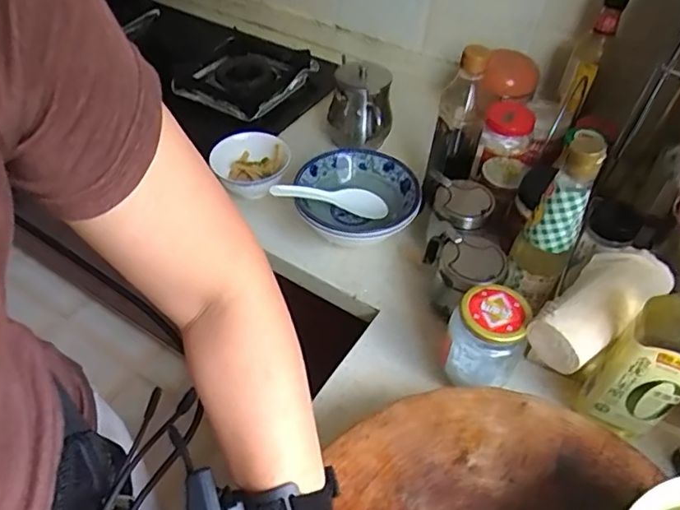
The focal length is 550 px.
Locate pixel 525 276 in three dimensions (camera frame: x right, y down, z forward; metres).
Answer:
(0.213, 0.025, 0.645)

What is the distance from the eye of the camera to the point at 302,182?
785 mm

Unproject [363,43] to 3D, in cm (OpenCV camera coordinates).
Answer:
(4.8, -43.4, 113.2)

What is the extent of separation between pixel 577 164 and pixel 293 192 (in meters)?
0.359

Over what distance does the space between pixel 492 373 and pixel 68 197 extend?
0.490 meters

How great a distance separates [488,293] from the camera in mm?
588

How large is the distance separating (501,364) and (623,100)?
810 mm

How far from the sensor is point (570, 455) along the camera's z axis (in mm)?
507

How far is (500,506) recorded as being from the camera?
0.473 m

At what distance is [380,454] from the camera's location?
19.42 inches

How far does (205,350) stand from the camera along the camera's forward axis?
354 mm

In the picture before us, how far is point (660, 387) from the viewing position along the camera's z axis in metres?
0.533

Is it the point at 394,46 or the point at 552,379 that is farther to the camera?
the point at 394,46

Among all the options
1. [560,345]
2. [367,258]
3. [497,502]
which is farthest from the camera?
[367,258]

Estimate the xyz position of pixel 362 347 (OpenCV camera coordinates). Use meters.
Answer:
(0.027, 0.116, 0.692)

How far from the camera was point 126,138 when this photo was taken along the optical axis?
0.823 ft

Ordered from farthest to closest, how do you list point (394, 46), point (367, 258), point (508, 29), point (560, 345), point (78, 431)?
point (394, 46)
point (508, 29)
point (367, 258)
point (560, 345)
point (78, 431)

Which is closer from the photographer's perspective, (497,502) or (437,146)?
(497,502)

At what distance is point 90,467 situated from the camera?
1.350ft

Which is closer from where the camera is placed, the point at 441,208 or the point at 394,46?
the point at 441,208

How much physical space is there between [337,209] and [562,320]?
34.3 cm

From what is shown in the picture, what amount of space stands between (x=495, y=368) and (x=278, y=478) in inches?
13.04

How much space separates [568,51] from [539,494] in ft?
2.347
